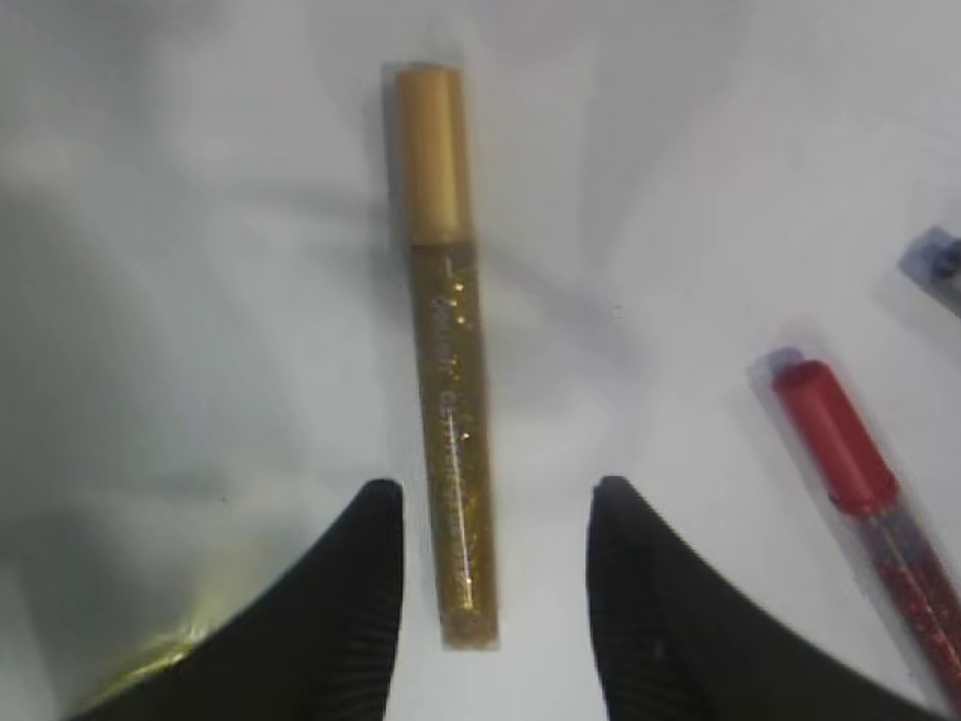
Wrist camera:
If you read the photo like a line of Hebrew text, does the red glitter glue tube at [859, 479] come before or after the middle? Answer: before
If the wrist rolled 180 degrees so the camera is upside down, would the red glitter glue tube at [859, 479] show up to the right or left of the gold glitter glue tube at [445, 289]? Answer: left
